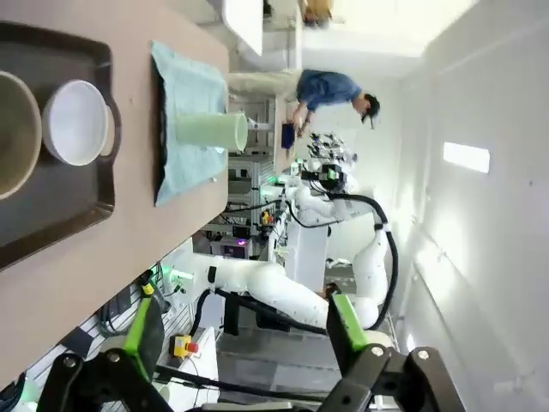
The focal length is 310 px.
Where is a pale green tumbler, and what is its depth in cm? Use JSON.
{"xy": [216, 130], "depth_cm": 67.7}
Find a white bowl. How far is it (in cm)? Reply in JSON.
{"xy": [75, 118], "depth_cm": 37.3}
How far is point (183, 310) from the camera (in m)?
1.166
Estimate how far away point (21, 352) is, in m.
0.300
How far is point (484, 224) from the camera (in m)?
2.559
